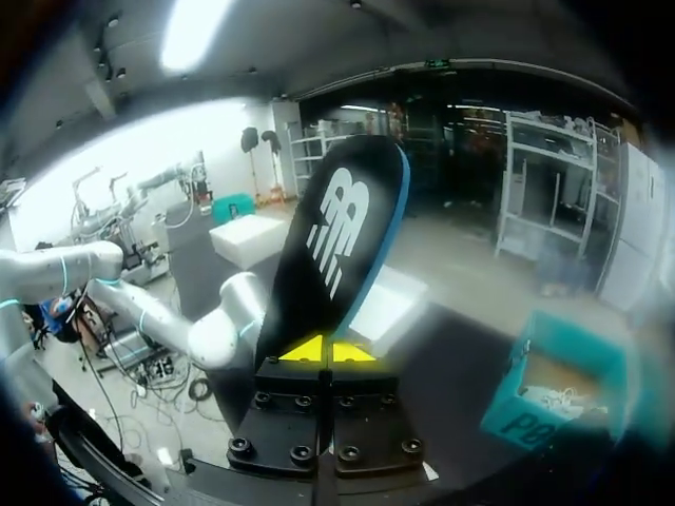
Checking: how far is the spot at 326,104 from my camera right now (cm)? 474 cm.
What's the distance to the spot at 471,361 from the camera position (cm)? 46 cm.
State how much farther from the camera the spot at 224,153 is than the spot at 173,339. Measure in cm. 337 cm.
